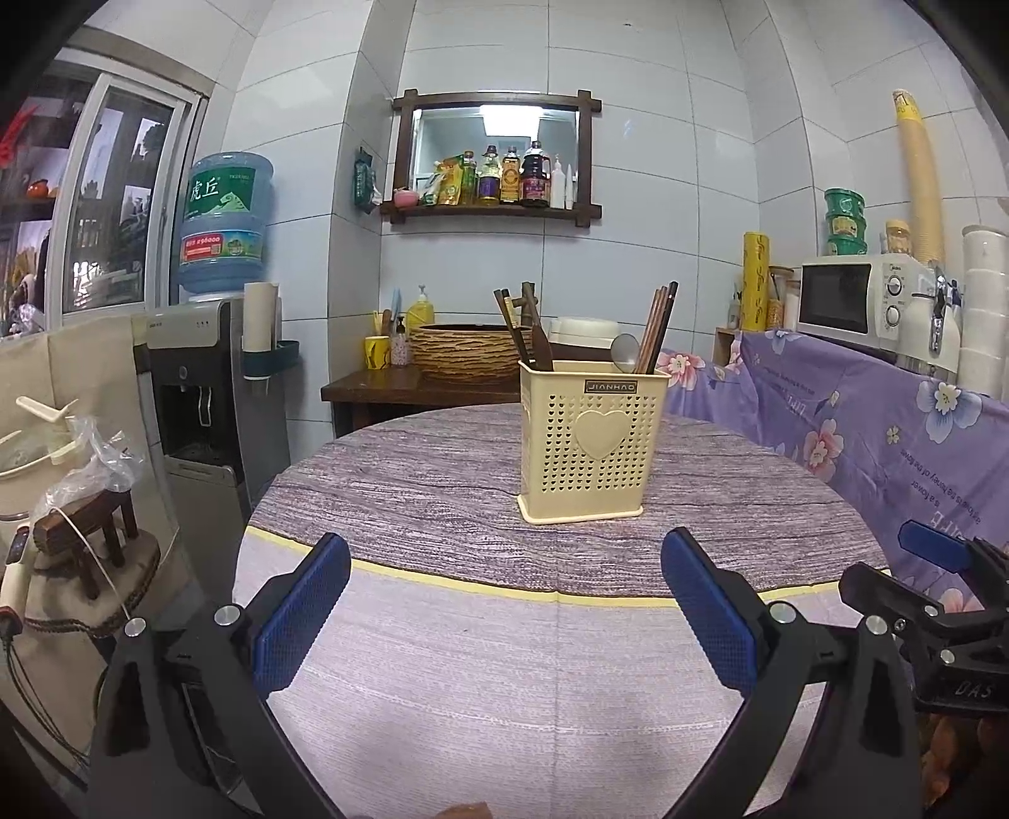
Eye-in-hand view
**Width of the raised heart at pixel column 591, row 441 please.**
~5.3cm

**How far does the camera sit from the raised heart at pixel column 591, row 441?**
~35.8cm

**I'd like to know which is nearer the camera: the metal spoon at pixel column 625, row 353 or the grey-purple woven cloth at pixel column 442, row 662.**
the grey-purple woven cloth

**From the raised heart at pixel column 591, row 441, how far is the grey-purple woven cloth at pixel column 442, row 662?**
~23.4cm

